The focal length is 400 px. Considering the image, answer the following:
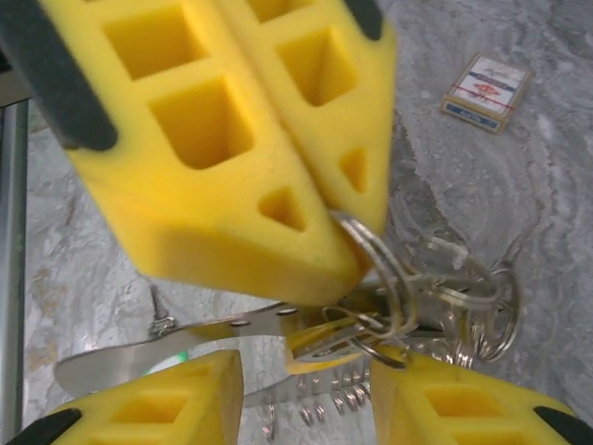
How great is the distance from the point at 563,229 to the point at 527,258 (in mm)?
45

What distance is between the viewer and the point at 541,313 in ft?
0.865

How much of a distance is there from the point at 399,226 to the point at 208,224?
0.269 metres

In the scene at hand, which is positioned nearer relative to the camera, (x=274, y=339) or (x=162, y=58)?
(x=162, y=58)

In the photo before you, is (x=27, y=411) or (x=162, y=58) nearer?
(x=162, y=58)

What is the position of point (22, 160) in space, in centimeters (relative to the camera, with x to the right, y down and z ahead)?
(-22.9, -5.2, 33.3)

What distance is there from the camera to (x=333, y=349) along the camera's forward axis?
86mm

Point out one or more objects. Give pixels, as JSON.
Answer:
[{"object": "keyring", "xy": [381, 272]}]

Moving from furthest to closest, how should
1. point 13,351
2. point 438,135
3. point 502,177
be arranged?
point 438,135, point 502,177, point 13,351

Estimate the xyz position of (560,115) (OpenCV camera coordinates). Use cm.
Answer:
(25.5, -10.3, 37.4)

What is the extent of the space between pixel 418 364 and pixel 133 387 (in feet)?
0.180

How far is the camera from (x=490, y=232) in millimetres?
299

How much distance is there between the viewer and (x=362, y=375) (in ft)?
0.787

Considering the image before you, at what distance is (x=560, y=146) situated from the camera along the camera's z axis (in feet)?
1.152

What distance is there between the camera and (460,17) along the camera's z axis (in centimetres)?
46.9

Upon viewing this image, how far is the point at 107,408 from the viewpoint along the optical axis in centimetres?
6.7

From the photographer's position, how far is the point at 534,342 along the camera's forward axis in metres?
0.252

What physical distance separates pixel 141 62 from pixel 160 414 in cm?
6.1
